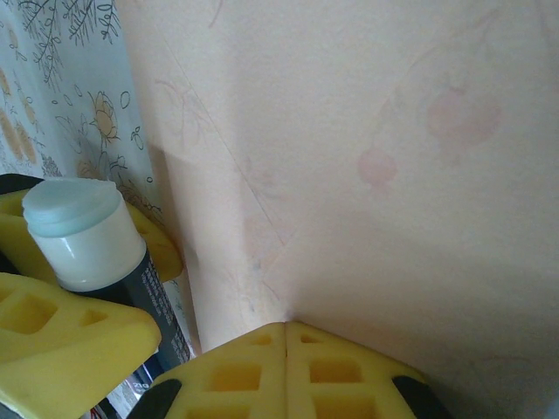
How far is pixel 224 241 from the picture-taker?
9.7 centimetres

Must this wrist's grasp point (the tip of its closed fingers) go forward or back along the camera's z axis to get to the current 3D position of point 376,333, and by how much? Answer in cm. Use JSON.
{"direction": "back", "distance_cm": 2.3}

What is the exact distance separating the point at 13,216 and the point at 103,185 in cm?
4.8

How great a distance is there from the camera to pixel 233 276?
10.0 centimetres

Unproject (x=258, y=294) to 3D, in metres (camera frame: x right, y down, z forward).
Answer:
(-0.007, 0.024, 0.094)

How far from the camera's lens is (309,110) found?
0.203ft

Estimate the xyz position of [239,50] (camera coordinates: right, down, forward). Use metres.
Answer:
(-0.009, -0.032, 0.069)

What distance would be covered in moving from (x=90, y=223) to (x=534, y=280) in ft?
0.294

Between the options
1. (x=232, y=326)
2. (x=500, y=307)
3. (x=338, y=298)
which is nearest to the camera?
(x=500, y=307)

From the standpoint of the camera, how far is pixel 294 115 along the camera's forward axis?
0.065 m

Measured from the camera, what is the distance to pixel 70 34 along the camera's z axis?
12.2 centimetres

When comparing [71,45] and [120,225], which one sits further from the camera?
[71,45]

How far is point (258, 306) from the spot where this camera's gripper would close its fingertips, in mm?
12

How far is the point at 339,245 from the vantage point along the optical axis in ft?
0.223

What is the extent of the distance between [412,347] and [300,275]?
27 mm

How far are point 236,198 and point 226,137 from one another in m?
0.015

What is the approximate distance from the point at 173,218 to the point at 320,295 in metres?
0.062

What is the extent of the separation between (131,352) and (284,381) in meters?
0.051

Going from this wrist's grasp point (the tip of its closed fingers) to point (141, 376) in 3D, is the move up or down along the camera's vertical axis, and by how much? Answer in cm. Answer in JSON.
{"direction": "down", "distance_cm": 2.2}

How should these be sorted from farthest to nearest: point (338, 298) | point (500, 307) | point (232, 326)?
point (232, 326) > point (338, 298) > point (500, 307)

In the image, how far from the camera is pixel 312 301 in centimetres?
8.0

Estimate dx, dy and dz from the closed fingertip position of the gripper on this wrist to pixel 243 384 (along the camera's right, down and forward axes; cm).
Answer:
(-0.9, 0.2, -2.1)

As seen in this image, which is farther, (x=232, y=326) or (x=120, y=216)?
(x=232, y=326)

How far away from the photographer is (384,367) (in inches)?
2.63

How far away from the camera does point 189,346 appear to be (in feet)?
0.482

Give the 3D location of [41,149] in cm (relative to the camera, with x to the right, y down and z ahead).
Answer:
(-14.6, -3.6, 20.4)

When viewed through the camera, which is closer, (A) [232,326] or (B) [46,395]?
(B) [46,395]
